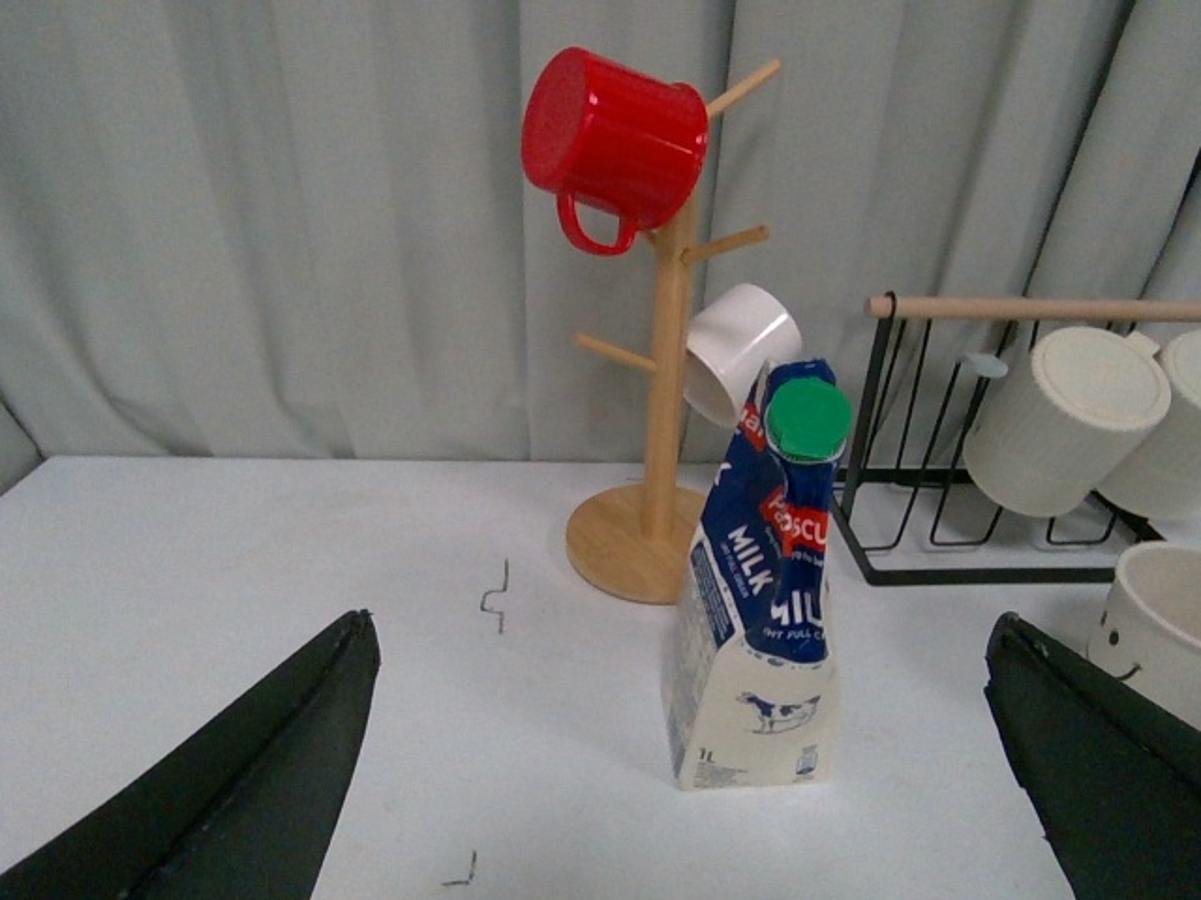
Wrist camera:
Q: To set a cup at the far right of the pair in the image, next to which object should it go, the cup or the green cap seen at (807, 411)?
A: the green cap
Q: When resizing the outline of the green cap seen at (807, 411) to match the cup, would a scale factor above 1 be an error?
A: no
Q: If a scanner moves across this frame right to left, which of the cup or the green cap seen at (807, 411) gets scanned earlier?
A: the green cap
Q: Treating the picture as a map oriented with north at the top, which is further south: the green cap seen at (807, 411) or the cup?
A: the green cap
Q: If a label said the green cap seen at (807, 411) is longer than the cup, would the label be inaccurate?
A: yes
